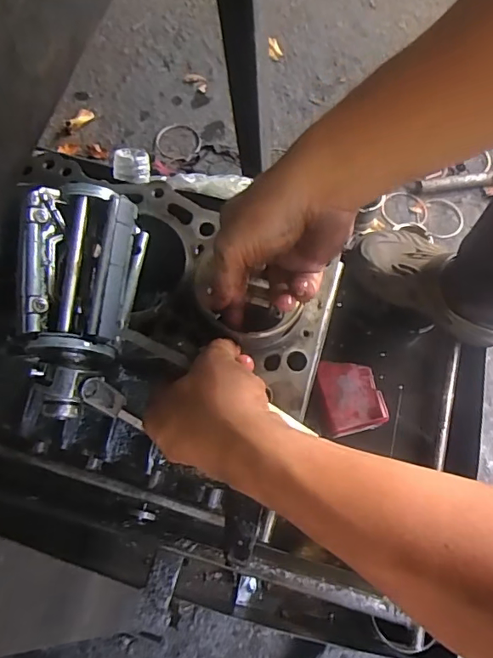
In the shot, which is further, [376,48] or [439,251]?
[376,48]

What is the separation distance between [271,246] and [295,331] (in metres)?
0.11

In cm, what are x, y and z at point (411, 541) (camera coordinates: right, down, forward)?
(6.9, 8.8, 20.4)

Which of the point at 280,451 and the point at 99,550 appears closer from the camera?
the point at 280,451

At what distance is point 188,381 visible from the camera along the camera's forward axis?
1.005 ft

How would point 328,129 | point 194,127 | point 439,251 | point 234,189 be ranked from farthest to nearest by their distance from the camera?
1. point 194,127
2. point 439,251
3. point 234,189
4. point 328,129

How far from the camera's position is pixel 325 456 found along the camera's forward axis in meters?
0.24

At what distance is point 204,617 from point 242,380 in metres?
0.68

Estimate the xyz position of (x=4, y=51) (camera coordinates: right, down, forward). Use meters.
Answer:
(-0.072, -0.083, 0.147)

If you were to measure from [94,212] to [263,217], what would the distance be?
0.14m

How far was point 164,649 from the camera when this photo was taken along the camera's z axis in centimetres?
78.2

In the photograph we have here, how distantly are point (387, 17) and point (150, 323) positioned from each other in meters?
1.23

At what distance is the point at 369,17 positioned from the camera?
4.000 feet

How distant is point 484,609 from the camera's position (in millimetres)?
184

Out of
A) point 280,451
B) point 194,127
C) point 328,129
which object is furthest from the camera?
point 194,127

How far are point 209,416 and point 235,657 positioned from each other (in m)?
0.70

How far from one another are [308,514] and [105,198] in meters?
0.26

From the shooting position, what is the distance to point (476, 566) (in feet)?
0.62

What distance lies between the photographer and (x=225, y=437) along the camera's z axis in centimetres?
26.1

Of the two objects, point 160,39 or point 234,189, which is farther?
point 160,39

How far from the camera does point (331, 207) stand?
0.31 metres

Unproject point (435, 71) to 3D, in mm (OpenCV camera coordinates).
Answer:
(96, -130, 249)

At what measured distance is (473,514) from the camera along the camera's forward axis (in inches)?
8.07
